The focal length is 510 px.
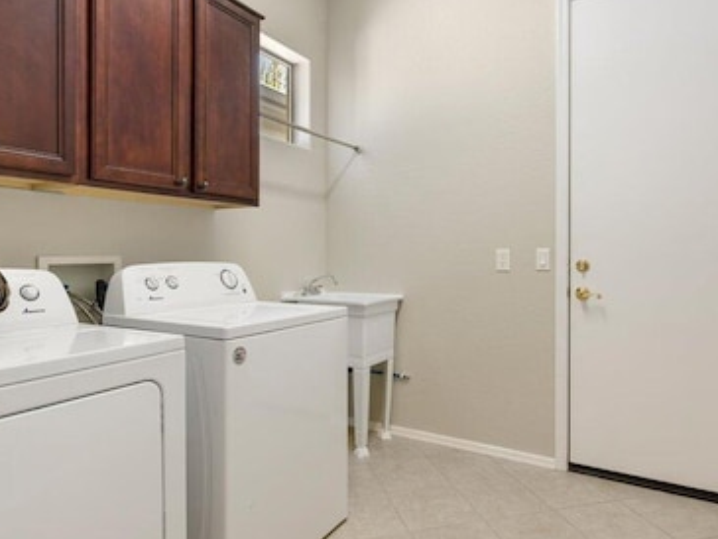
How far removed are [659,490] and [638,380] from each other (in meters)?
0.50

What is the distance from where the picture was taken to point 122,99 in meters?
1.70

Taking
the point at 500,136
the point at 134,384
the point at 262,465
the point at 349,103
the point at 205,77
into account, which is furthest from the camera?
the point at 349,103

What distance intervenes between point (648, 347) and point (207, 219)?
213 centimetres

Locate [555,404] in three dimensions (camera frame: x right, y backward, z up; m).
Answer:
(0.99, -2.52, -0.67)

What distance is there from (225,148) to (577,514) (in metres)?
2.10

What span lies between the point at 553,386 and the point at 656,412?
45cm

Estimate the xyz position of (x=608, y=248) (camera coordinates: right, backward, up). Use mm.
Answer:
(1188, -2360, 102)

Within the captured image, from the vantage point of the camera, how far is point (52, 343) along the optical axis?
126 centimetres

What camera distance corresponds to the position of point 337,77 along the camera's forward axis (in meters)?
3.22

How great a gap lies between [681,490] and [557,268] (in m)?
1.12

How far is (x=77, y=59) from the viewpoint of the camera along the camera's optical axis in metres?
1.56

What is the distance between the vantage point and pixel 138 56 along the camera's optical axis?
174cm

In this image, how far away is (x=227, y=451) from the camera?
1480 mm

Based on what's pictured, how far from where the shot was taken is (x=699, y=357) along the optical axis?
2171 mm

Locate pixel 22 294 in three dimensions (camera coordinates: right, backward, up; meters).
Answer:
(-0.98, -1.52, -0.07)

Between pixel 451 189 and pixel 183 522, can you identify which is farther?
pixel 451 189

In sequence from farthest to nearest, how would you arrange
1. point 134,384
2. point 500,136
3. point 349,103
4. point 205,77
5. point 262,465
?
point 349,103
point 500,136
point 205,77
point 262,465
point 134,384

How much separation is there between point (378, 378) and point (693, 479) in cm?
162

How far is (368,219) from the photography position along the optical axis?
309 cm

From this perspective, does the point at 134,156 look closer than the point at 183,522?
No

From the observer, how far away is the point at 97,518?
1143 millimetres
